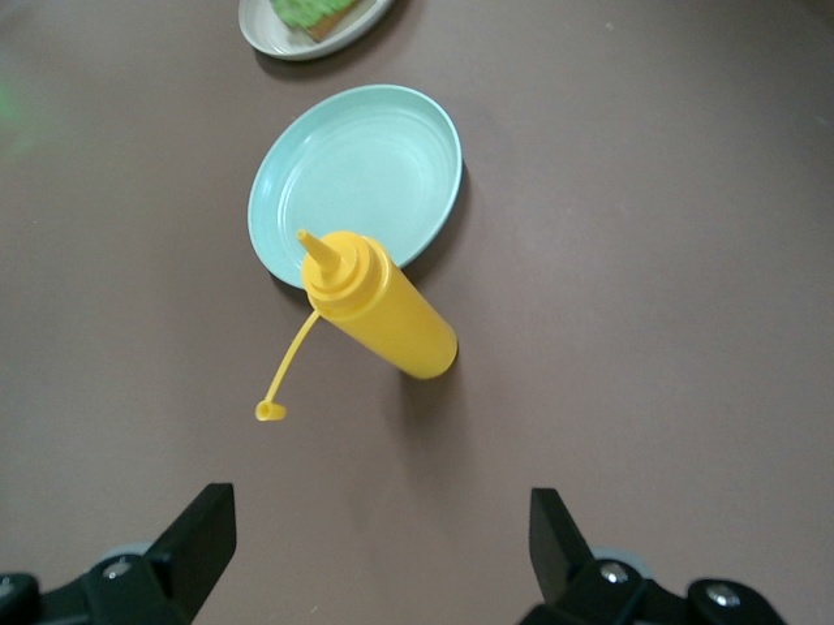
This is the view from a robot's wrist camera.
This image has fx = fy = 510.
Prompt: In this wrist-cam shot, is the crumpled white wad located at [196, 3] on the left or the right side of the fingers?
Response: not in view

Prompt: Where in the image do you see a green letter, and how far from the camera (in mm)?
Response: no green letter visible

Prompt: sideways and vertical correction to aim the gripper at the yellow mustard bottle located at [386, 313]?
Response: left by 6mm, then up by 49mm

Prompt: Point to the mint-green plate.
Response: [359, 176]

